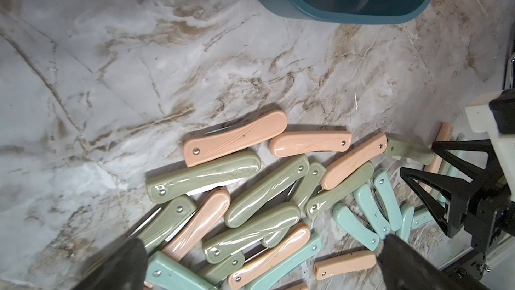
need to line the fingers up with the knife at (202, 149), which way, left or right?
left
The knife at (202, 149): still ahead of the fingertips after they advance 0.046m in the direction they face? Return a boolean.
true
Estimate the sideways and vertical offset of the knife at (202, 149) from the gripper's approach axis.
left: 0.051m, down: 0.029m
